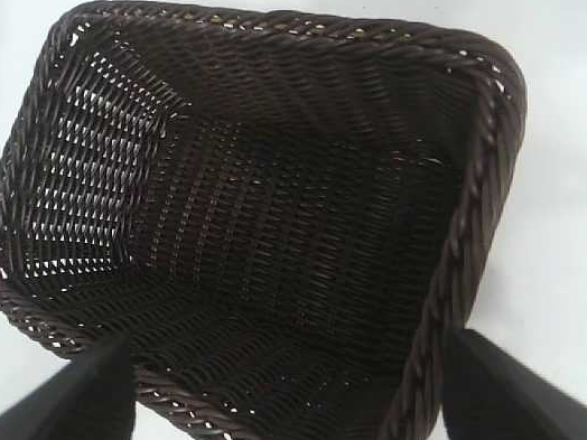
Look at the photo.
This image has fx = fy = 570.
> Say the depth of pixel (231,245). Give it in mm. Leave out the unit.
381
> Let me know the depth of the basket at (252,241). Give it in mm. Leave out the unit.
375
> How far back from the lens is pixel (14,231) in mm? Leave out the unit.
360
> For my depth test, please say which of pixel (241,71) and pixel (555,400) is the farther object.
pixel (241,71)
